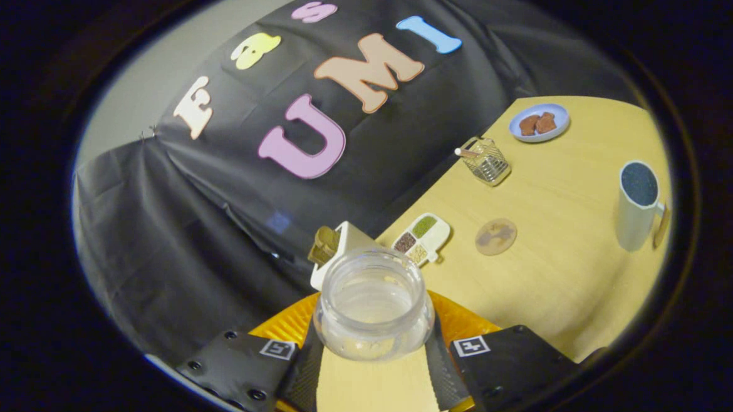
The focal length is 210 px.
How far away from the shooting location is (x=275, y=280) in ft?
2.171

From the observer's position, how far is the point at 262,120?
25.32 inches

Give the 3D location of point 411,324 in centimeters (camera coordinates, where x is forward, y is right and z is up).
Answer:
(8.5, 2.2, -6.9)

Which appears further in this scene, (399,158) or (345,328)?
(399,158)

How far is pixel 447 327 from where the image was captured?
8.5 cm

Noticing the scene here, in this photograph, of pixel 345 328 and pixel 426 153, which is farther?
pixel 426 153

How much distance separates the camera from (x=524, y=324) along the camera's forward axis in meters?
0.156

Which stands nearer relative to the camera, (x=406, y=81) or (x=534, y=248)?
(x=534, y=248)

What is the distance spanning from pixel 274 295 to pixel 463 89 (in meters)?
1.138

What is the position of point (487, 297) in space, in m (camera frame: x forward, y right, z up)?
(0.232, 0.175, -0.152)

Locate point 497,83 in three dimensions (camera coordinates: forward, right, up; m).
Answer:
(0.596, 0.557, 0.626)

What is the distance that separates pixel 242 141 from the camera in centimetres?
66.4

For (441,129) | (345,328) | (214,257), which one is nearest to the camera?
(345,328)

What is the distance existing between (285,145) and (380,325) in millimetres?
742

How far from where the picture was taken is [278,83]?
0.596m

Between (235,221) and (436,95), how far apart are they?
37.50 inches

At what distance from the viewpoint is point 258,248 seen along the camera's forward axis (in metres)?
0.708

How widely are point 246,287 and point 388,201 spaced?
62.2 centimetres

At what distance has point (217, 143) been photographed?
2.153ft

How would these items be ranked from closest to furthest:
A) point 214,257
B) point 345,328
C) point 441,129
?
point 345,328 < point 214,257 < point 441,129

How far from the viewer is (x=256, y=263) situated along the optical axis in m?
0.655

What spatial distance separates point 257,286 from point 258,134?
0.634 meters

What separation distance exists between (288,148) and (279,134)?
0.072 metres
